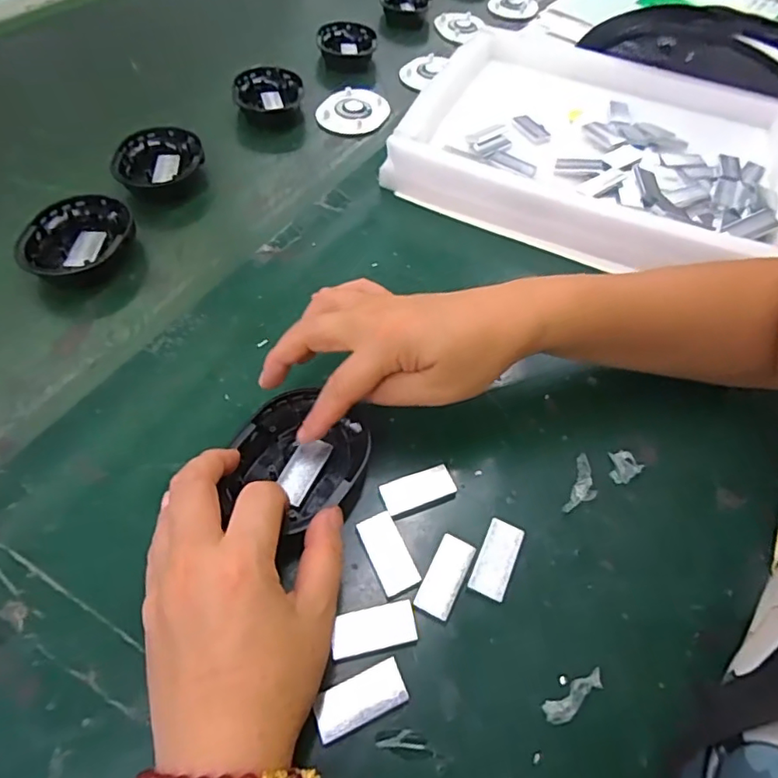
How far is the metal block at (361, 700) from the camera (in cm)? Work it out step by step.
Edge pixels: (316, 724), (402, 679)
Physical size ≈ 4.6 cm
Apparent size = √((402 - 316)² + (724 - 679)²) = 97 px
Focal length ≈ 550 px
Distance from the camera = focal length · physical size / apparent size = 550 · 4.6 / 97 = 26.1 cm
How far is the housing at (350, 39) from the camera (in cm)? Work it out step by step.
Edge pixels: (315, 37), (376, 41)
Physical size ≈ 7.4 cm
Apparent size = √((376 - 315)² + (41 - 37)²) = 61 px
Distance from the camera = focal length · physical size / apparent size = 550 · 7.4 / 61 = 66.7 cm
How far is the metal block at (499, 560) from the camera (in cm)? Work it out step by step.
Edge pixels: (509, 523), (483, 596)
Physical size ≈ 4.3 cm
Apparent size = √((509 - 483)² + (596 - 523)²) = 77 px
Distance from the camera = focal length · physical size / apparent size = 550 · 4.3 / 77 = 30.7 cm
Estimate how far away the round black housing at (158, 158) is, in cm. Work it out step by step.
Edge pixels: (110, 165), (204, 152)
Physical size ≈ 8.6 cm
Apparent size = √((204 - 110)² + (165 - 152)²) = 95 px
Distance from the camera = focal length · physical size / apparent size = 550 · 8.6 / 95 = 49.8 cm
